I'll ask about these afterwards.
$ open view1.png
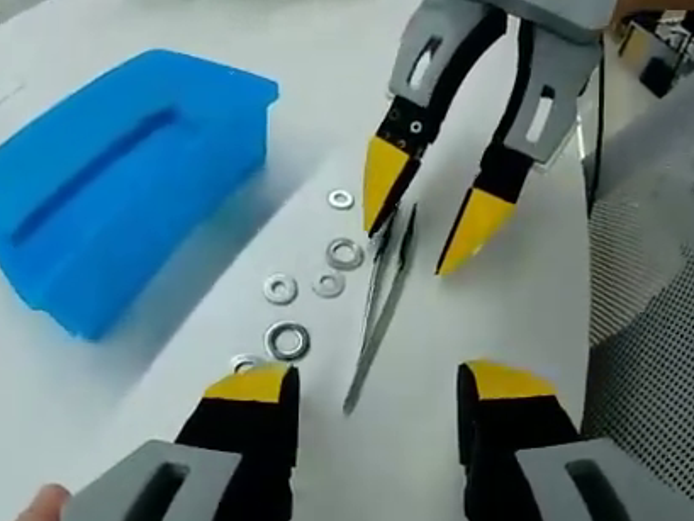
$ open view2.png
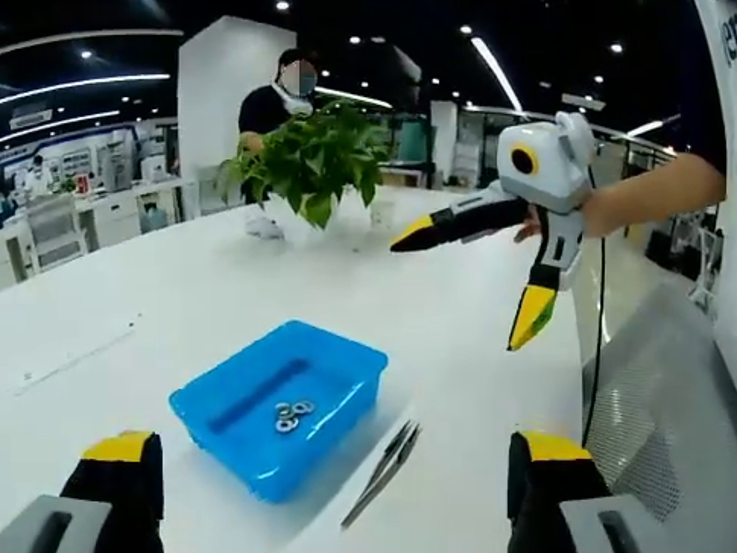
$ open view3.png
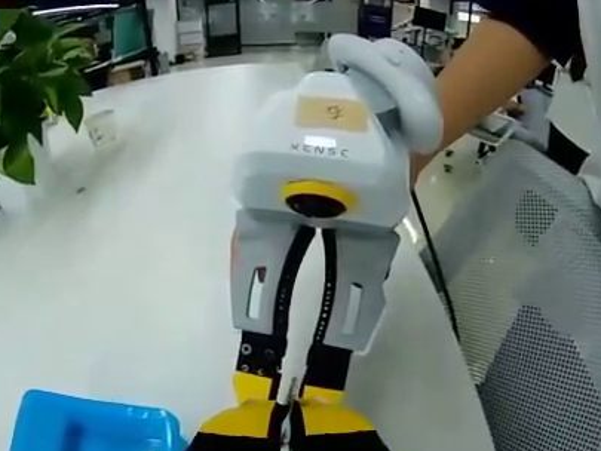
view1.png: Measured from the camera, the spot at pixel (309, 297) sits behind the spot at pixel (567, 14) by 8.0 cm.
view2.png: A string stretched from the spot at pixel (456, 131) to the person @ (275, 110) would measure 545.1 cm.
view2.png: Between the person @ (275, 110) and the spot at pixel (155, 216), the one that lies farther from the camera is the spot at pixel (155, 216).
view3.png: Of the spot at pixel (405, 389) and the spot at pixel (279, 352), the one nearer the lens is the spot at pixel (279, 352).
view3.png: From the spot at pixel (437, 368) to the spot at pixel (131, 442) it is 24.4 cm.
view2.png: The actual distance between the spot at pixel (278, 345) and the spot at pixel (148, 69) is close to 516.4 cm.
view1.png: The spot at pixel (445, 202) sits 21.9 cm from the camera.
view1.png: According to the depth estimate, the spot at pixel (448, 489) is 12.2 cm from the camera.
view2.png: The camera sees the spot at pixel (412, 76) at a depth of 172.0 cm.
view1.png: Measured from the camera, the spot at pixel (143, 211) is 13.5 cm away.
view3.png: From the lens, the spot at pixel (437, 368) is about 22.0 cm away.
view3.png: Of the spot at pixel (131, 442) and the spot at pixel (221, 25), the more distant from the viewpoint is the spot at pixel (221, 25).
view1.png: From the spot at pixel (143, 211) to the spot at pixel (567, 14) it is 18.7 cm.
